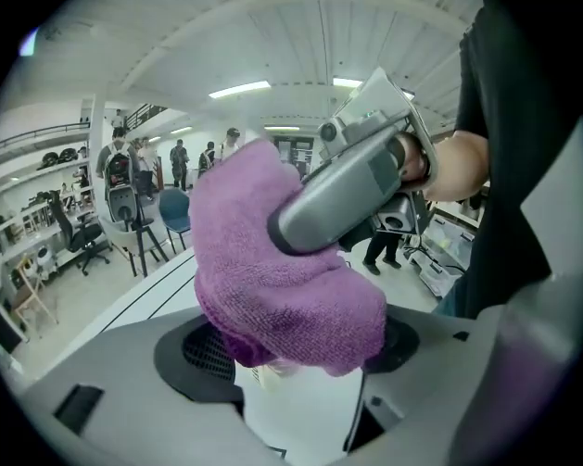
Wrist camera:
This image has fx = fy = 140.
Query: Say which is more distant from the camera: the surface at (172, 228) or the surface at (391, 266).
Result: The surface at (391, 266)
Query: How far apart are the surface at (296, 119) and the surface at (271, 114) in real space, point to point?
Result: 110 centimetres
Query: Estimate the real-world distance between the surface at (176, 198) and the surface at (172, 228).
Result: 53 centimetres
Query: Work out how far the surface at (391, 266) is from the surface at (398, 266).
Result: 13 centimetres
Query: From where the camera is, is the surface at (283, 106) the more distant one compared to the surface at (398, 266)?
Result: Yes
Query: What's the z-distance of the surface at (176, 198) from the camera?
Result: 178 centimetres
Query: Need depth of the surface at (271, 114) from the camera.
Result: 470 centimetres
